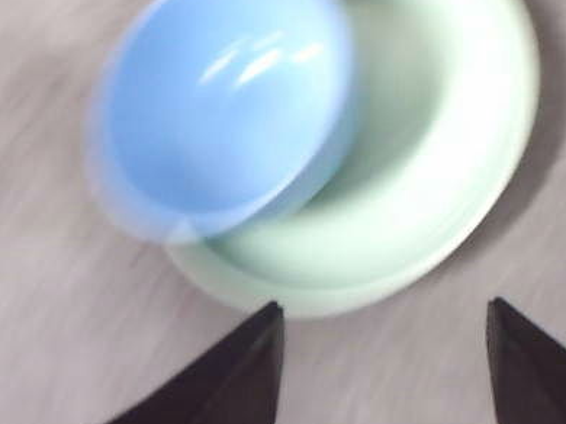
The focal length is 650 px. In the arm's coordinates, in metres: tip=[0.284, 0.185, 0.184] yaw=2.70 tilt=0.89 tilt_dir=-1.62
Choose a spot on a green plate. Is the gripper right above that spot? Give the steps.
Green plate: pixel (439, 21)
Spot straight below the gripper: (553, 398)
Error right in the picture ≈ -0.036 m
Error up in the picture ≈ 0.181 m
Picture right, in the arm's axes = (cos(yaw), sin(yaw)) = (cos(2.70), sin(2.70)) = (-0.904, 0.427)
Picture up, in the arm's axes = (-sin(yaw), cos(yaw)) = (-0.427, -0.904)
Move = error right × picture right + error up × picture up = -0.036 × (-0.904, 0.427) + 0.181 × (-0.427, -0.904) = (-0.045, -0.179) m
Goal = tip + move = (0.284, 0.185) + (-0.045, -0.179) = (0.239, 0.006) m
Distance to move = √((-0.045)² + (-0.179)²) = 0.185 m
Lined up (within 0.02 m)? 0.185 ≥ 0.02, so no
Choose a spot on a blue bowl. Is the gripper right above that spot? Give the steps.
Blue bowl: pixel (222, 122)
Spot straight below the gripper: (553, 398)
Error right in the picture ≈ -0.155 m
Error up in the picture ≈ 0.141 m
Picture right, in the arm's axes = (cos(yaw), sin(yaw)) = (cos(2.70), sin(2.70)) = (-0.904, 0.427)
Picture up, in the arm's axes = (-sin(yaw), cos(yaw)) = (-0.427, -0.904)
Move = error right × picture right + error up × picture up = -0.155 × (-0.904, 0.427) + 0.141 × (-0.427, -0.904) = (0.080, -0.194) m
Goal = tip + move = (0.284, 0.185) + (0.080, -0.194) = (0.364, -0.009) m
Distance to move = √(0.080² + (-0.194)²) = 0.210 m
Lined up (within 0.02 m)? 0.210 ≥ 0.02, so no
